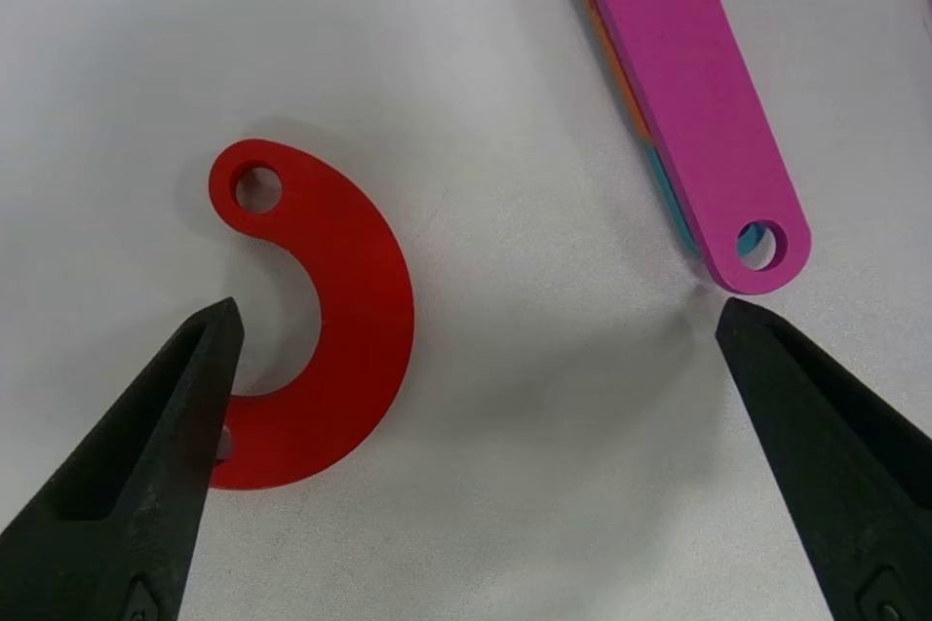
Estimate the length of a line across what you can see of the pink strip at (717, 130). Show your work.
True span ≈ 2.1 cm
Opposite edges: (657, 154), (764, 112)
Span in the image = sqrt((764 - 657)^2 + (154 - 112)^2) = 115 px
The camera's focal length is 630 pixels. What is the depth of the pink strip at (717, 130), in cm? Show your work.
Distance = focal length * true span / span in the image = 630 * 2.1 / 115 = 11.5 cm
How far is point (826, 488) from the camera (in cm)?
8.8
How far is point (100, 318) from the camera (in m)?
0.129
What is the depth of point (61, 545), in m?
0.071
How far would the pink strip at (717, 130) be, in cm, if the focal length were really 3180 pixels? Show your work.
Distance = focal length * true span / span in the image = 3180 * 2.1 / 115 = 58.1 cm
